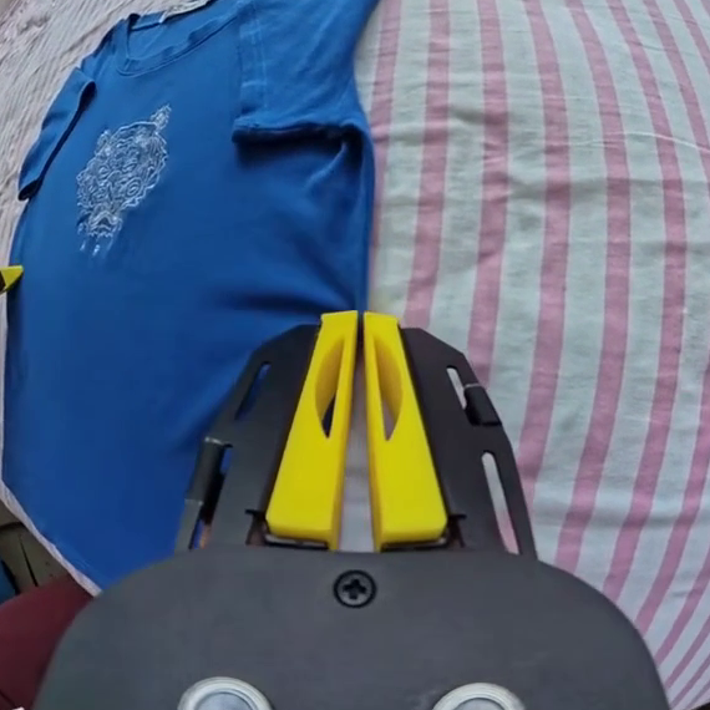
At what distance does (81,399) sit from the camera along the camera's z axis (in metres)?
0.306

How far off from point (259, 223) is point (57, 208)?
33.2 cm

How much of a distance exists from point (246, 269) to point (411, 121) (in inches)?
6.38

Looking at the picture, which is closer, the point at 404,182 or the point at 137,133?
the point at 404,182

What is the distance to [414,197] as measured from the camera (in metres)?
0.212

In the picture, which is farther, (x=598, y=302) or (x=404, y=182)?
(x=404, y=182)

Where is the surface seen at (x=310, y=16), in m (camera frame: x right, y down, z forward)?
(-0.042, -0.308, 0.223)

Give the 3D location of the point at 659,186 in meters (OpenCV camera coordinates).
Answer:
(0.201, -0.104, 0.157)

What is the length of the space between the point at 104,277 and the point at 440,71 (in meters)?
0.356

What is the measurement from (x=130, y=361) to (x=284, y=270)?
0.577 feet

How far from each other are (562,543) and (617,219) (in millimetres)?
212

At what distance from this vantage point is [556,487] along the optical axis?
0.629ft

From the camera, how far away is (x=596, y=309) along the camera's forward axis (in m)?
0.180

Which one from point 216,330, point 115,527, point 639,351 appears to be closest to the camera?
point 639,351

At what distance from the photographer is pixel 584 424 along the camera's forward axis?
0.604 feet

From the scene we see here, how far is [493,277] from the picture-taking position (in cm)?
20.2

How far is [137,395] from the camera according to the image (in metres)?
0.279

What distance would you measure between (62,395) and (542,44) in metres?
0.577

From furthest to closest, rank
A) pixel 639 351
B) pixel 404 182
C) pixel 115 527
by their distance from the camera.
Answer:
pixel 115 527, pixel 404 182, pixel 639 351

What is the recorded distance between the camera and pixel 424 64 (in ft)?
0.662

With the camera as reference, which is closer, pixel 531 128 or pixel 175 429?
pixel 531 128

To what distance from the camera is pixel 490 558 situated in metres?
0.052

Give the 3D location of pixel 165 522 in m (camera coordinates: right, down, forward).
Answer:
(-0.172, 0.156, 0.274)
